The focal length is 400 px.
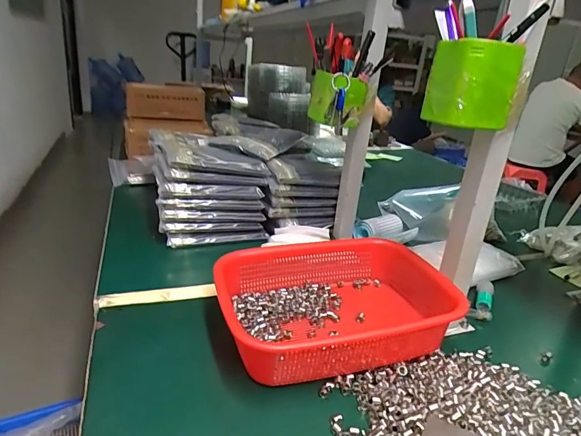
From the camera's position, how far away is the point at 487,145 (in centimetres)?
44.7

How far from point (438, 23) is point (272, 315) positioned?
39.3 centimetres

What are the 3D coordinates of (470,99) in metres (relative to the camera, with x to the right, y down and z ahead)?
(0.177, -0.117, 0.392)

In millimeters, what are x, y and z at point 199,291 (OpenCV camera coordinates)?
(-136, 110, 594)

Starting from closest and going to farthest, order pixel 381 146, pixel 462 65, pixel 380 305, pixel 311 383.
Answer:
1. pixel 462 65
2. pixel 311 383
3. pixel 380 305
4. pixel 381 146

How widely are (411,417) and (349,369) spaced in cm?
8.5

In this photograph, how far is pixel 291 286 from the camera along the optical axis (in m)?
0.60

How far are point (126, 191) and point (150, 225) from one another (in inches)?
5.30

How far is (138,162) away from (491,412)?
1.04 metres

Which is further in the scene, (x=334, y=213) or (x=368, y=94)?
(x=334, y=213)

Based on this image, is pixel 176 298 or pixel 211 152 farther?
pixel 211 152

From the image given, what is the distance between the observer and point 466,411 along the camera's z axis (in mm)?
373

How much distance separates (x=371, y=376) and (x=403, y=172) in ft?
4.72

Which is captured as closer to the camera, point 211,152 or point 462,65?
point 462,65

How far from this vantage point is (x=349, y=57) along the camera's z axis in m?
0.72

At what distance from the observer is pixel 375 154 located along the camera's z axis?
1.66m

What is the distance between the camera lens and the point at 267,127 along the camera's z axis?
4.112ft

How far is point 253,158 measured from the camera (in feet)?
2.65

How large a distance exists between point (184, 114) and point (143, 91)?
17.0 centimetres

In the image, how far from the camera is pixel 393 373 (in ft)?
1.47

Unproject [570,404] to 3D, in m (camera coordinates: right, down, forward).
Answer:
(0.311, 0.206, 0.442)

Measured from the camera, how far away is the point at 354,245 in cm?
61.0

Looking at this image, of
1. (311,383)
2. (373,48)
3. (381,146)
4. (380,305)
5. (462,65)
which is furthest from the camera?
(381,146)
